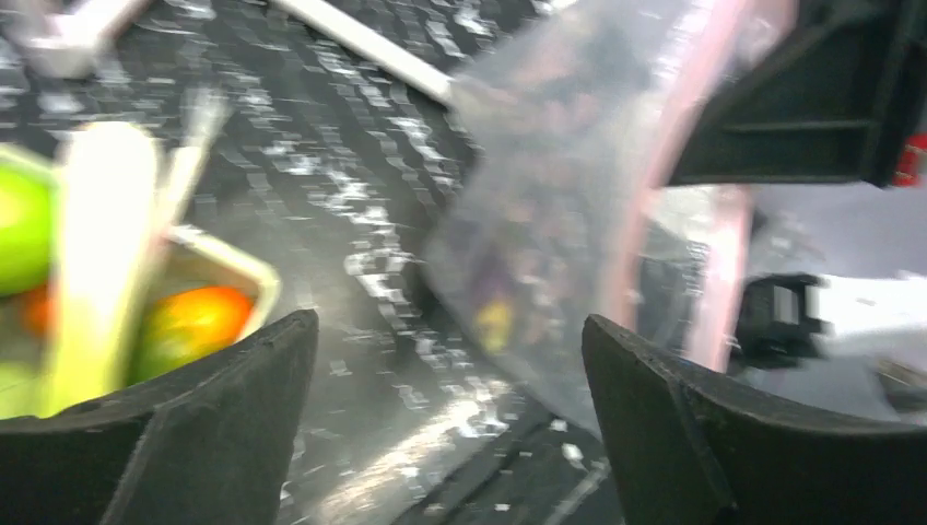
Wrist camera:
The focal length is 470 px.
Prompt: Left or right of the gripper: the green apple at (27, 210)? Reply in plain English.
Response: Relative to the end effector, the green apple at (27, 210) falls on the left.

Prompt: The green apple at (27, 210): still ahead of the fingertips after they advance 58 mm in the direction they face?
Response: yes

